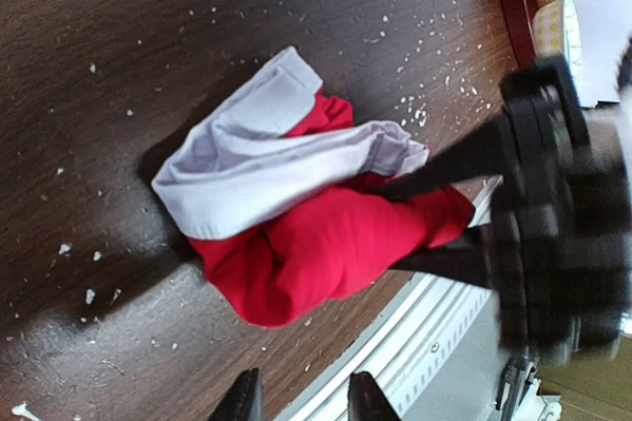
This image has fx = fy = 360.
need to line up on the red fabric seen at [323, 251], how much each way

Right 4 millimetres / up 28 millimetres.

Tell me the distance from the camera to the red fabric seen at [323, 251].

109 millimetres.

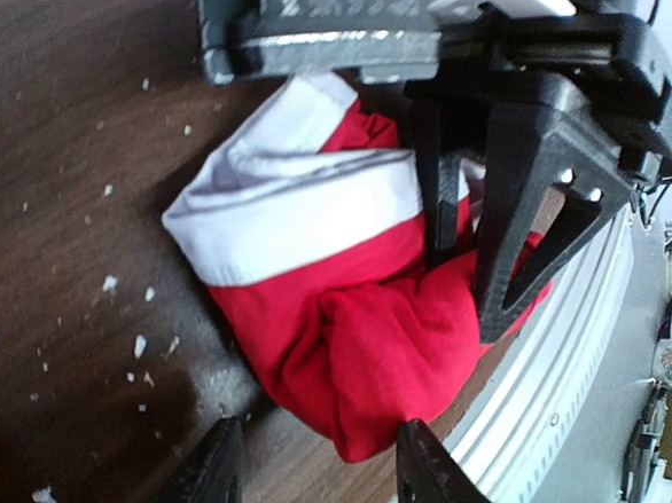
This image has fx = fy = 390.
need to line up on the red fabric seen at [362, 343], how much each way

Right 12 millimetres / up 17 millimetres.

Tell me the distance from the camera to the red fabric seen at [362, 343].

103 millimetres.

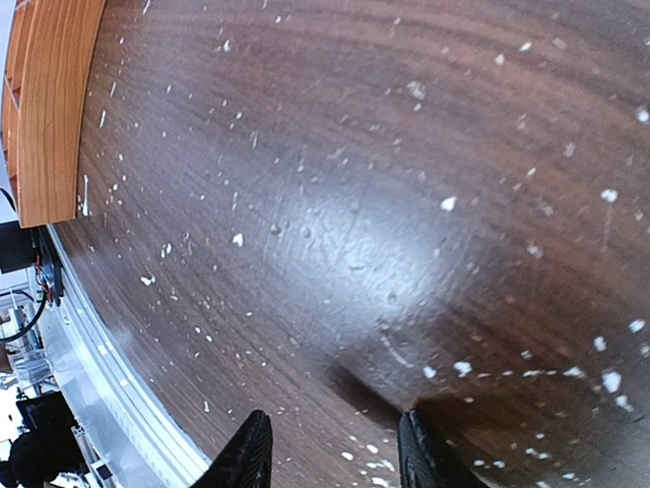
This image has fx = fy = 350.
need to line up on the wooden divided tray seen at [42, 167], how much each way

Left 209 millimetres / up 63 millimetres.

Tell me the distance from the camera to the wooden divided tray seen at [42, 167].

185 millimetres.

